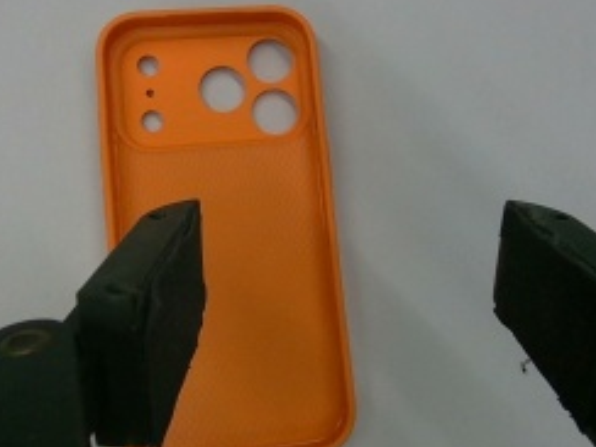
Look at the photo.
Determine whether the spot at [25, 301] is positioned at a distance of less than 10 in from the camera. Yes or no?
yes
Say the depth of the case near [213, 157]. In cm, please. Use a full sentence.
Measured from the camera, the case near [213, 157] is 19 cm away.
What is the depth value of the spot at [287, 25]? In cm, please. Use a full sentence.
Seen from the camera, the spot at [287, 25] lies at a depth of 19 cm.
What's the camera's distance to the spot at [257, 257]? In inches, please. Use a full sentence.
The range from the camera to the spot at [257, 257] is 7 in.
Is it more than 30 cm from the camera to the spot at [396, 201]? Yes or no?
no
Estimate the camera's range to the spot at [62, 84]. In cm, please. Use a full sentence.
From the lens, the spot at [62, 84] is about 19 cm away.
